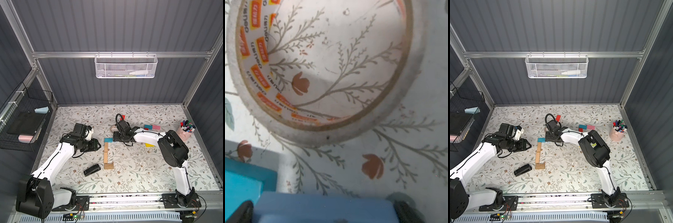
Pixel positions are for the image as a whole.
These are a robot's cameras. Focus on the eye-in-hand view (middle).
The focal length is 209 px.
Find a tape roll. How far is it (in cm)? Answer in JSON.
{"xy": [324, 33], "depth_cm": 11.5}
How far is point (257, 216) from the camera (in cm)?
8.4
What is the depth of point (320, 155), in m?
0.12
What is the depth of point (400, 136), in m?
0.10
